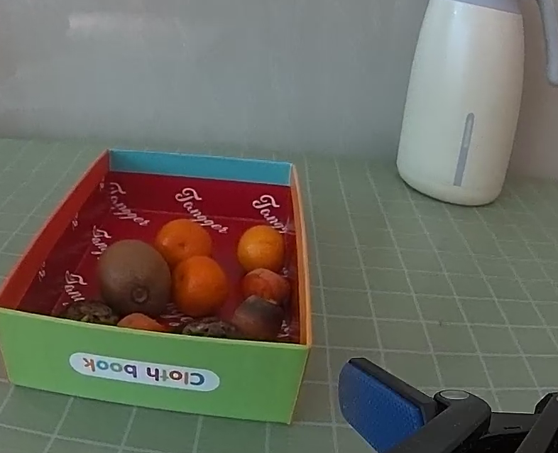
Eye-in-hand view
straight-line distance the spot at <253, 20> to the box at pixel <155, 382> = 46cm
the box at pixel <155, 382> camera distance = 26cm
distance camera to the spot at <81, 4> = 57cm
true distance the spot at <317, 385> to the spot at <8, 42> = 57cm
less depth (the spot at <442, 241> vs the spot at <253, 20>) = The spot at <442, 241>
